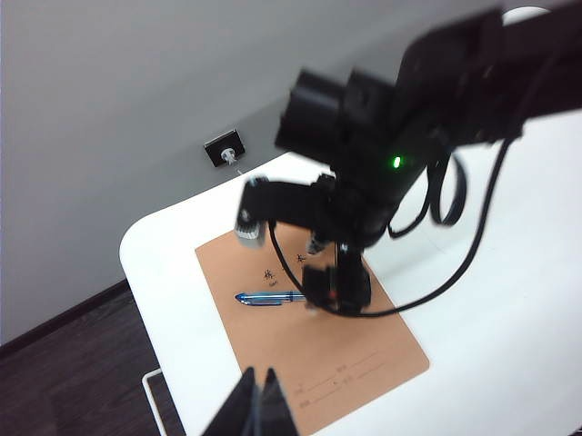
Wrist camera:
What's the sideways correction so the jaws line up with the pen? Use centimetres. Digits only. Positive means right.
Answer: -4.3
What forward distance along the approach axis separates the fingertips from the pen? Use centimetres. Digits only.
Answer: 30.4
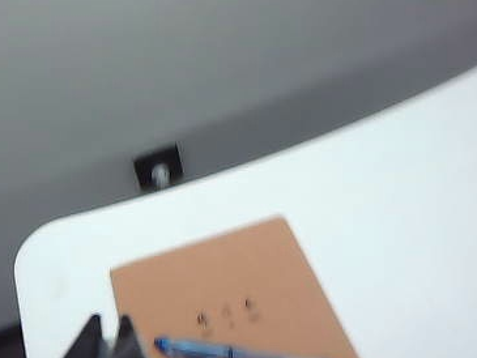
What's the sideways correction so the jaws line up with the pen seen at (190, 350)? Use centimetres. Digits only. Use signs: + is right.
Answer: 2.7
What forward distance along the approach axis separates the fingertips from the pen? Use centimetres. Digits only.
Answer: 26.6
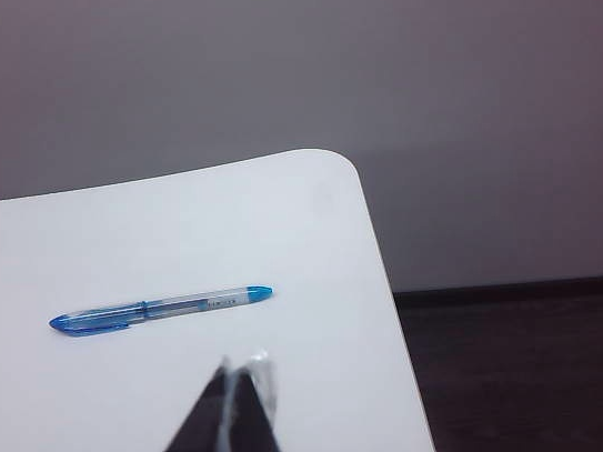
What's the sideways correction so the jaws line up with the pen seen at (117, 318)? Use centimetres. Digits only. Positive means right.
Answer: -10.5
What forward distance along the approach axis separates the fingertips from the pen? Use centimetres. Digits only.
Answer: 18.8
